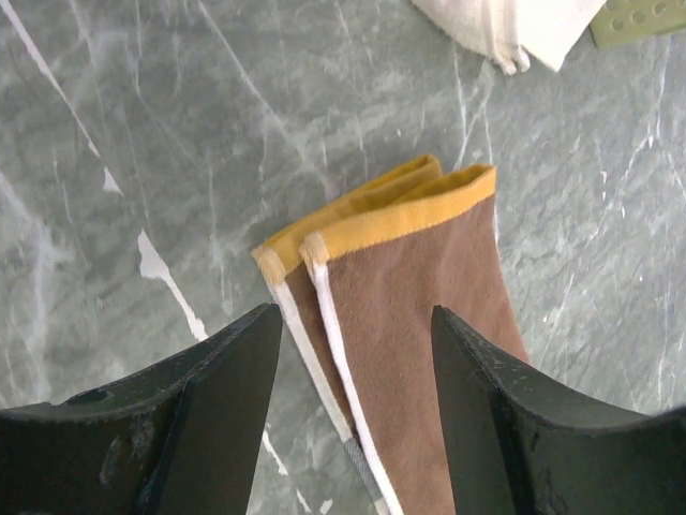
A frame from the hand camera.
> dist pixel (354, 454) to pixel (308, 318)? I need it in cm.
9.2 cm
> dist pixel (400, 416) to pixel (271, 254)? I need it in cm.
11.8 cm
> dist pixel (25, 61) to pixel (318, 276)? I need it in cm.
14.1 cm
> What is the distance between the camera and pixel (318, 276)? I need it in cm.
20.7 cm
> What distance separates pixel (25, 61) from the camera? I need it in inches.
7.2 in
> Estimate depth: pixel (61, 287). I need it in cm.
19.4 cm
